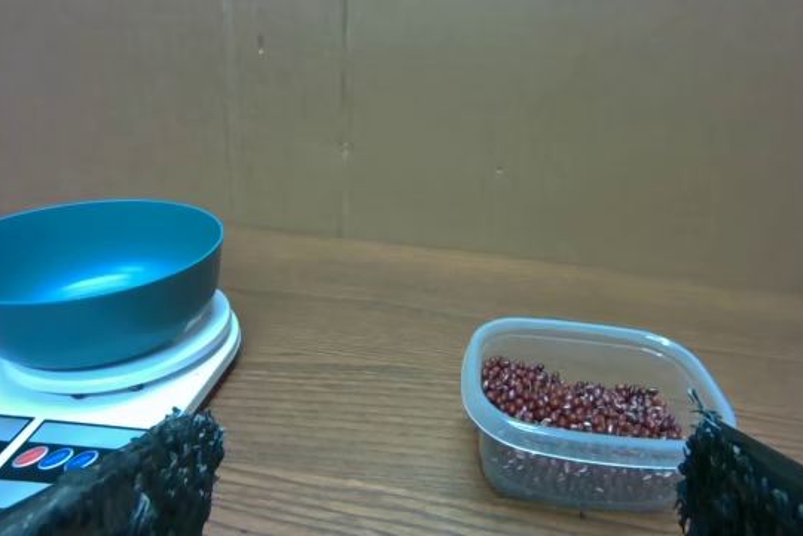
As seen in the photo, from the gripper the white plastic scale at 79,410 is off to the left.
As viewed by the camera, the gripper fingers sit, relative to the round blue plastic bowl at 101,267, on the right.
Considering only the image's vertical axis, the way the white plastic scale at 79,410 lies from the round blue plastic bowl at 101,267 is down.
